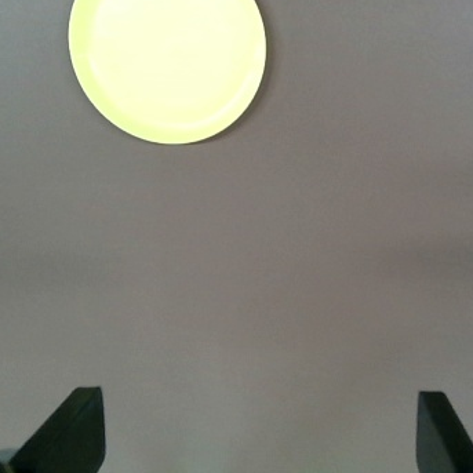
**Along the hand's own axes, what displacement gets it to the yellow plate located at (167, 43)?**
left 4.5 in, up 7.0 in, forward 14.7 in

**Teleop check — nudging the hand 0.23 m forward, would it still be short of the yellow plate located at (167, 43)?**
yes

